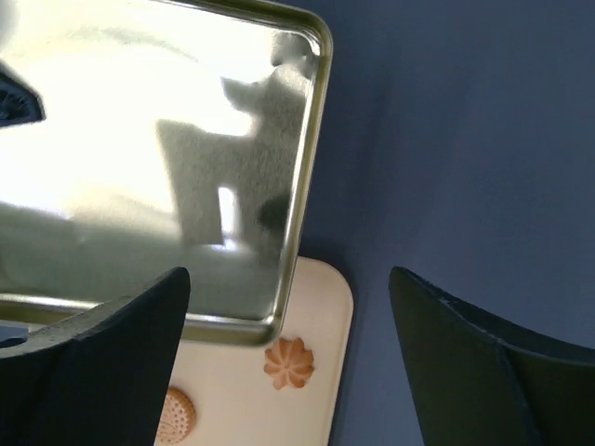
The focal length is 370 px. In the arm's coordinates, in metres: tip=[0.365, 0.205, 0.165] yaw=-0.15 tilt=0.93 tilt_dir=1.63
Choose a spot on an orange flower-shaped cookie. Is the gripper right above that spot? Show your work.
Orange flower-shaped cookie: pixel (288, 358)
Going straight down, the gripper lands at: (339, 256)
Error right in the image ~ -0.039 m
Error up in the image ~ -0.084 m
Image right, in the arm's axes = (cos(yaw), sin(yaw)) = (cos(-0.15), sin(-0.15)) = (0.989, -0.149)
Image up, in the arm's axes = (-sin(yaw), cos(yaw)) = (0.149, 0.989)
Move = error right * image right + error up * image up = -0.039 * (0.989, -0.149) + (-0.084) * (0.149, 0.989) = (-0.051, -0.077) m
Target = tip + move = (0.365, 0.205) + (-0.051, -0.077) = (0.314, 0.128) m
Distance to move = sqrt((-0.051)**2 + (-0.077)**2) = 0.092 m
Lined up (within 0.02 m)? 0.092 >= 0.02, so no
